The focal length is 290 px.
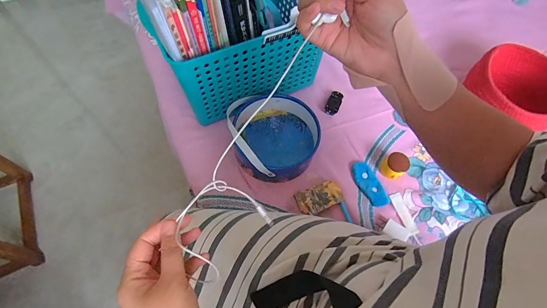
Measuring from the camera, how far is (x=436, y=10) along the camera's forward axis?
0.886 m

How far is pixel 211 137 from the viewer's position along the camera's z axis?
25.16 inches

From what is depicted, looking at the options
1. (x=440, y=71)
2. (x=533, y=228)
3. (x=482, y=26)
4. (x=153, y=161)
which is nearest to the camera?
(x=533, y=228)

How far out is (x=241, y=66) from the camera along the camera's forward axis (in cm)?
54.5

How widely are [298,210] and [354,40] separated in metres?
0.369

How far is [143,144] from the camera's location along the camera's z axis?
47.39 inches

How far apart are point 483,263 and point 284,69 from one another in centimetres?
48.3

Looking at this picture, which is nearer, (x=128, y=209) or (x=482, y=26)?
(x=482, y=26)

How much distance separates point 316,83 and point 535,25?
2.394ft

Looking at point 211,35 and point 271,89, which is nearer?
point 211,35

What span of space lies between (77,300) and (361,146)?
1035 millimetres

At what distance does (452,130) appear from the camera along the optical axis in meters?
0.311

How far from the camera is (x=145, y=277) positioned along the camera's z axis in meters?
0.261

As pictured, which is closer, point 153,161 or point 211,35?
point 211,35

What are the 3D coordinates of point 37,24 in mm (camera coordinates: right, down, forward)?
(-1370, -750, 1685)

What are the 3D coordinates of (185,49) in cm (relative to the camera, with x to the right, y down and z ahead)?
(-14.8, -17.6, 48.7)

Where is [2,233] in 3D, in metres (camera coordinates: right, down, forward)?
(-1.027, 0.301, 1.099)

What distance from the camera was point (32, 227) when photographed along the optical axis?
1.027 m

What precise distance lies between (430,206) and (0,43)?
89.24 inches

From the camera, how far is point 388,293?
0.955ft

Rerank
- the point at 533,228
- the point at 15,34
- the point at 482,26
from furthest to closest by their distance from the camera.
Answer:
the point at 15,34 > the point at 482,26 > the point at 533,228

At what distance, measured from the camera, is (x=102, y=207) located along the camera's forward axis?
1096 mm

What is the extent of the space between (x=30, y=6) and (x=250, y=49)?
183.3 cm
